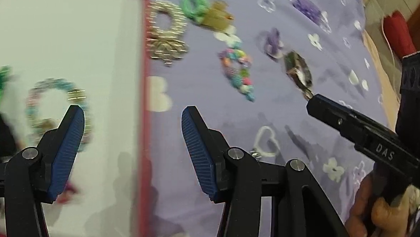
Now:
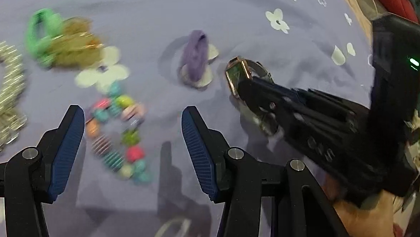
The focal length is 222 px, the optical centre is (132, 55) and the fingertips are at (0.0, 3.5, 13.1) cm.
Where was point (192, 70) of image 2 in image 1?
[273, 48]
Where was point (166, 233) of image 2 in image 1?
[263, 134]
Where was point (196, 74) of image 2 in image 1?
[274, 51]
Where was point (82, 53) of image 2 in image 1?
[223, 20]
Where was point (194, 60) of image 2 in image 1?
[274, 42]
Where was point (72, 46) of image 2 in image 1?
[218, 14]
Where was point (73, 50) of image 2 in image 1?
[219, 17]
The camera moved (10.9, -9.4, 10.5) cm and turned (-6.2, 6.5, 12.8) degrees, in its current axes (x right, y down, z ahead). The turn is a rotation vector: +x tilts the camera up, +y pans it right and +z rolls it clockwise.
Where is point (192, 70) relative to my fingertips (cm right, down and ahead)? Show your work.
Match in image 1: (273, 48)
Lens distortion: too large to triangulate
Estimated depth ≈ 18.0 cm
Right of the camera = (x − centre x) × depth ÷ focal length = (192 − 132) × 18.0 ÷ 222 = 4.9 cm
Down from the camera = (y − centre y) × depth ÷ focal length = (70 − 55) × 18.0 ÷ 222 = 1.2 cm
Offset = (right, down, depth) − fingertips = (4.9, 1.2, 18.0) − (0.0, 3.5, 13.1) = (4.9, -2.3, 4.9) cm
Would the fingertips close on that exact spot? no
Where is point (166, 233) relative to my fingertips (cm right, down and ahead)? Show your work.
Match in image 1: (263, 134)
Lens distortion: too large to triangulate
Estimated depth ≈ 11.8 cm
Right of the camera ≈ 2.4 cm
Down from the camera ≈ 12.6 cm
Offset = (right, down, depth) − fingertips = (2.4, 12.6, 11.8) − (0.0, 3.5, 13.1) = (2.4, 9.1, -1.3) cm
Would the fingertips close on that exact spot? no
